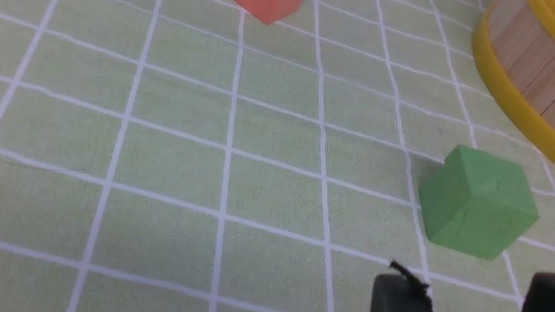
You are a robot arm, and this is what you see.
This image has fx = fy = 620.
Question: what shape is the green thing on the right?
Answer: it's shaped like a cube.

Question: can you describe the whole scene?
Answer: it's a close view of a pale green surface covered in white grid lines. a green block sits on the right, a reddish block is partly cut off at the top, and something with a yellow rim and a brownish inside is in the upper right corner. dark gripper tips poke in at the bottom right.

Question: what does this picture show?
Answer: a green block and part of a reddish block sit on a pale green surface with a white grid, with a yellow-rimmed object in the top right corner.

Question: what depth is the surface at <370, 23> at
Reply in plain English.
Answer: Close to 41.7 centimeters.

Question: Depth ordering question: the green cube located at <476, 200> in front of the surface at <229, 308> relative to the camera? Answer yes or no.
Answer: No

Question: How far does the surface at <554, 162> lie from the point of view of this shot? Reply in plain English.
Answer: Close to 39.0 centimeters.

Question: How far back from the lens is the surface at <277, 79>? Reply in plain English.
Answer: It's about 33.5 centimeters away.

